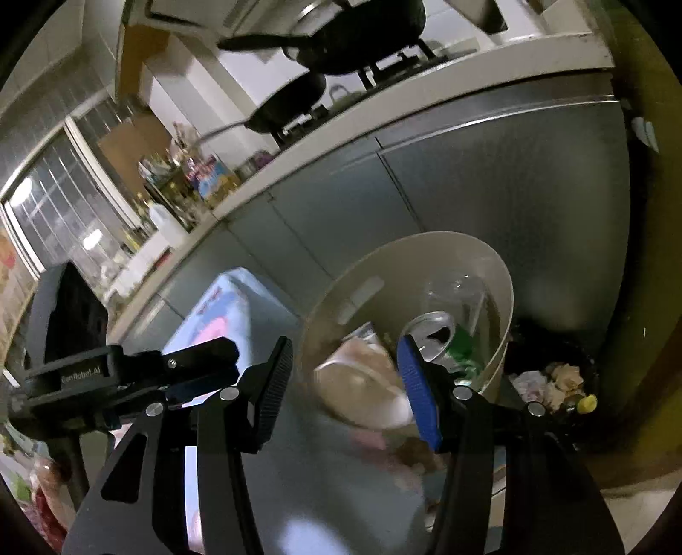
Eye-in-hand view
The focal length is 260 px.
(1) Depth reading at the bin @ (489,273)?
[A] 11.5 centimeters
[B] 20.3 centimeters
Solution: B
(2) which of pixel (442,252) and pixel (291,422) does the camera see from farther away
[A] pixel (442,252)
[B] pixel (291,422)
Solution: A
(3) Please estimate how far pixel (400,280) lies from the bin @ (489,273).
[A] 7.6 centimeters
[B] 11.9 centimeters
Solution: B
(4) What's the distance from my viewpoint to pixel (496,117)?
[A] 39.2 centimeters
[B] 22.0 centimeters
[C] 69.8 centimeters
Solution: B
(5) What is the Euclidean distance between pixel (442,252) and pixel (291,422)?
[A] 22.1 centimeters
[B] 15.4 centimeters
Solution: A
(6) Determine the distance from pixel (439,111) to pixel (447,84).
[A] 2.7 centimeters
[B] 4.3 centimeters
Solution: B
(7) Which is at a greater distance from the camera, pixel (119,264) or pixel (447,84)?
[A] pixel (447,84)
[B] pixel (119,264)
Solution: B
(8) Pixel (400,280) is how far from the camera?
[A] 17.1 centimeters
[B] 9.6 centimeters
[C] 30.6 centimeters
Solution: C
